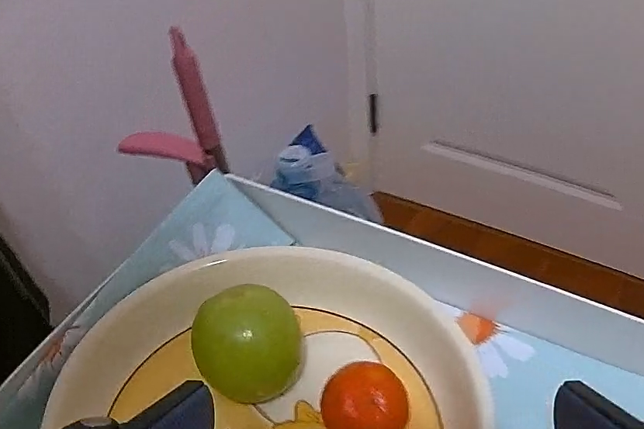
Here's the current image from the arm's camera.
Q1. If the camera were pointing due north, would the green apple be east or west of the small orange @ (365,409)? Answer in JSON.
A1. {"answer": "west"}

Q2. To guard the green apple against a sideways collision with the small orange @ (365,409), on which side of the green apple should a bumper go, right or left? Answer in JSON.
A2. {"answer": "right"}

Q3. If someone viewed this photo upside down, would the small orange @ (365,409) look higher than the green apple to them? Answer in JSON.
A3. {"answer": "yes"}

